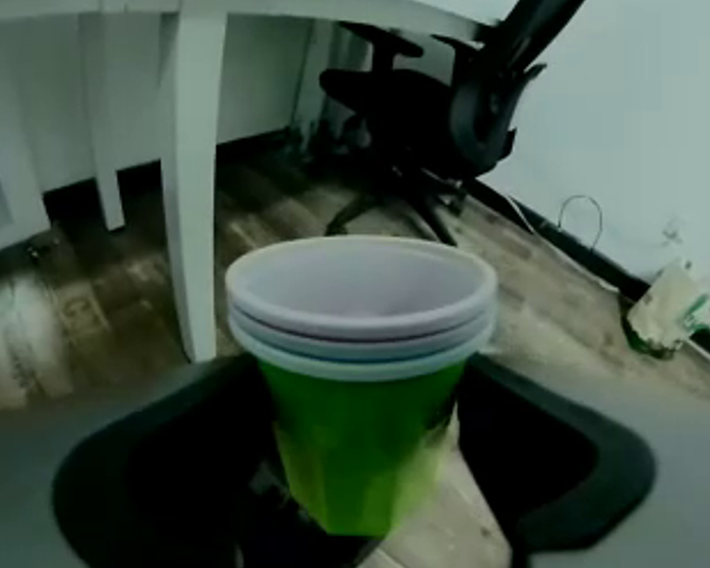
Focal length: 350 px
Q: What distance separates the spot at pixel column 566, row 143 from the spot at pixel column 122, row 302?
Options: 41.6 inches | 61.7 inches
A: 61.7 inches
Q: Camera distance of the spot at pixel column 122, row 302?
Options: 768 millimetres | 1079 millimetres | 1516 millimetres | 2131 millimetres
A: 768 millimetres
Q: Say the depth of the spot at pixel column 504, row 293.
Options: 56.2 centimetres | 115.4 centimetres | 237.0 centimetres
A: 115.4 centimetres
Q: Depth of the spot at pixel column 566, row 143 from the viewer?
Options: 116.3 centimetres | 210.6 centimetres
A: 116.3 centimetres
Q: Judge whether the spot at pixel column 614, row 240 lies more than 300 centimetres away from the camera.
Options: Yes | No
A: No
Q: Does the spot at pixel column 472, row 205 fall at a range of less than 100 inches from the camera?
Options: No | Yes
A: Yes
